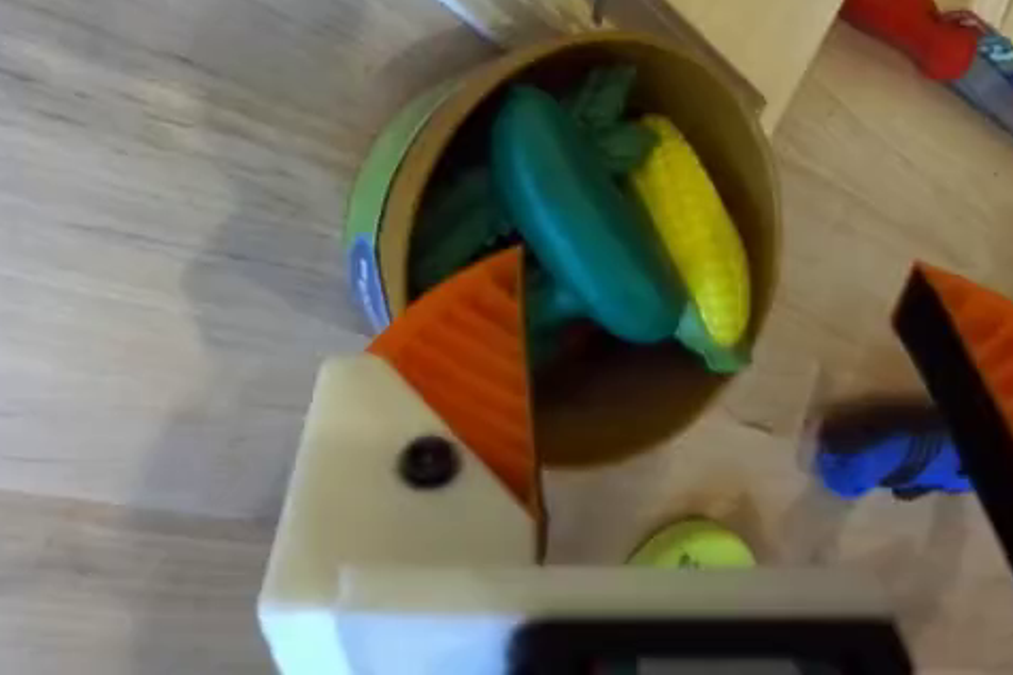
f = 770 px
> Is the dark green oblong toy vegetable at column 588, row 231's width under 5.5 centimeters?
Yes
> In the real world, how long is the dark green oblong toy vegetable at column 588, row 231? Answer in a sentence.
The true length of the dark green oblong toy vegetable at column 588, row 231, not its pixel size, is 8.9 centimeters.
